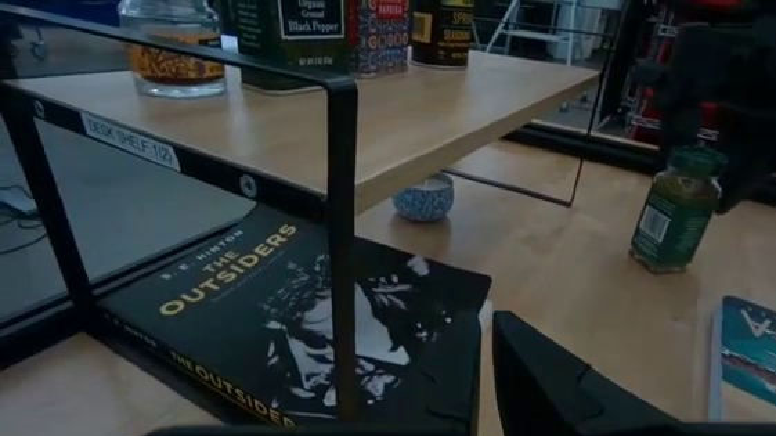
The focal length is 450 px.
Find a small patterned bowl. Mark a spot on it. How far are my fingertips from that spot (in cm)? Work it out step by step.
Where the fingertips would meet: at (487, 331), depth ≈ 11.0 cm
Small patterned bowl: at (422, 202), depth ≈ 44.0 cm
Forward = object depth - fingertip depth = 44.0 - 11.0 = 33.0 cm
Right of the fingertips ≈ -3.3 cm
Down from the fingertips ≈ -6.8 cm
Straight-line distance = sqrt(forward^2 + right^2 + down^2) = sqrt(33.0^2 + (-3.3)^2 + (-6.8)^2) = 33.9 cm
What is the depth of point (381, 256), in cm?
31.5
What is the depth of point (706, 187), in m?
0.367
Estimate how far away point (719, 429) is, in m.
0.035
